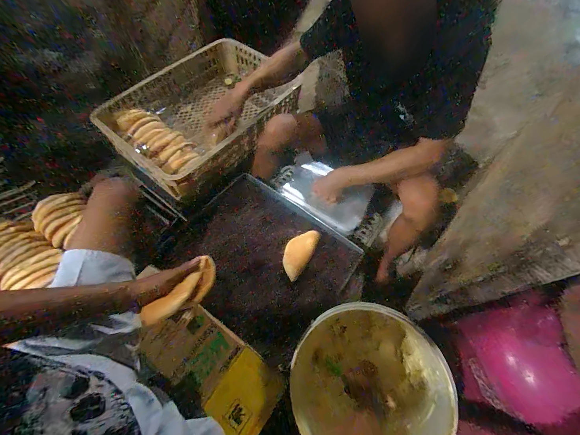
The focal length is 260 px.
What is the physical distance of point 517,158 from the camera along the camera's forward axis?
1135 millimetres

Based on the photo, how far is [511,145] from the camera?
3.757 ft

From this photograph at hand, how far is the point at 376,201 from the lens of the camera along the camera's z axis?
76.2cm

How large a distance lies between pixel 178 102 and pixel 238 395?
952mm

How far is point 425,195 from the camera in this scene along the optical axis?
73.8 centimetres

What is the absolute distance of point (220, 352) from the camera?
1.974 ft

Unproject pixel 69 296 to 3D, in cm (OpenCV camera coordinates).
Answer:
(-35.7, 12.8, 42.5)

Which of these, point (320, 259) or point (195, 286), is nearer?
point (195, 286)

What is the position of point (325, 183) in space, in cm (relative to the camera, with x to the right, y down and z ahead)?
(10.8, -10.4, 80.3)

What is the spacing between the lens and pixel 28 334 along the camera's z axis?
39.4 centimetres

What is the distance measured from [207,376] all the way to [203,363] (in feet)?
0.09

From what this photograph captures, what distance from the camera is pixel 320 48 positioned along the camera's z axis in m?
0.77

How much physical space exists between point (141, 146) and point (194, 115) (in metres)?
0.27

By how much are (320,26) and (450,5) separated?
2.155ft

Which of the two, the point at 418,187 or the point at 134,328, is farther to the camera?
the point at 418,187

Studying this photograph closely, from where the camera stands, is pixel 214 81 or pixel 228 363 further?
pixel 214 81

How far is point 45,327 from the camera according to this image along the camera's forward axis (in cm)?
40.7

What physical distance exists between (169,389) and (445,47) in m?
1.48

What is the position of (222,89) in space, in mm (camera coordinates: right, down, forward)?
(-261, -496, 1016)

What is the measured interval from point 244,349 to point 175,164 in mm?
580

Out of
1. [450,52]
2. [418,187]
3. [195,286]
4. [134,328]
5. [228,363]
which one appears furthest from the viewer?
[450,52]

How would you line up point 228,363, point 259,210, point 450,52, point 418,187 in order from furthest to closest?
point 450,52
point 259,210
point 418,187
point 228,363

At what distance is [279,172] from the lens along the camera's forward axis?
3.219ft
